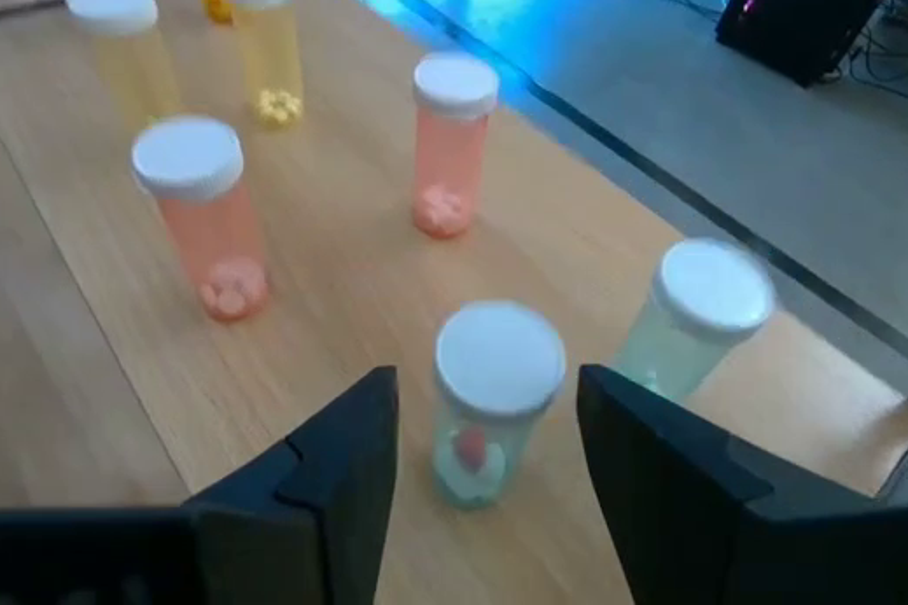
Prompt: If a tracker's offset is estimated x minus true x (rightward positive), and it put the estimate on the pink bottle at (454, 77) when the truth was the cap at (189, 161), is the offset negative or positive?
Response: Positive.

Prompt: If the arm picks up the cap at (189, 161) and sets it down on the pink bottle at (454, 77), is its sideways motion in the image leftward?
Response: No.

